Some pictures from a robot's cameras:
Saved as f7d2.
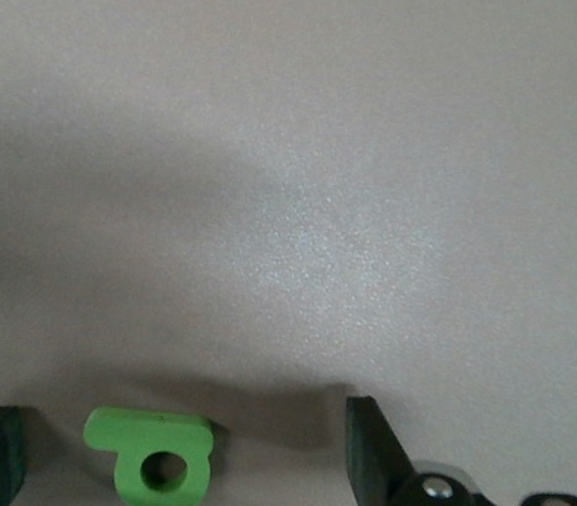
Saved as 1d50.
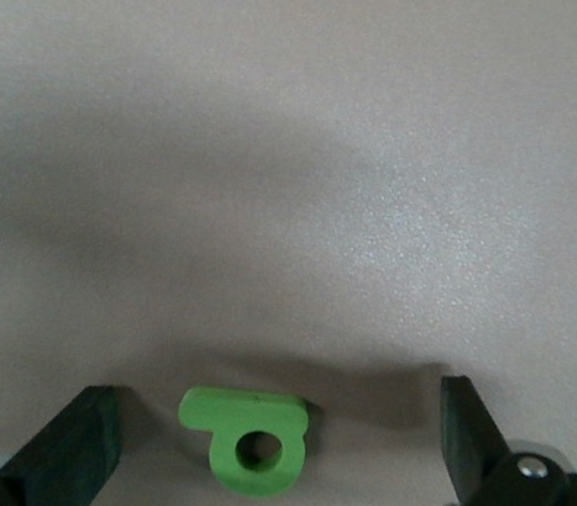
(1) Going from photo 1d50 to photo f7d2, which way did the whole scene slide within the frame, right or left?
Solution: left
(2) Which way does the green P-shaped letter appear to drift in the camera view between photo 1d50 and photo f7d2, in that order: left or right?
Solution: left
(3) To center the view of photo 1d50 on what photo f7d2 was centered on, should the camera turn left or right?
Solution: right
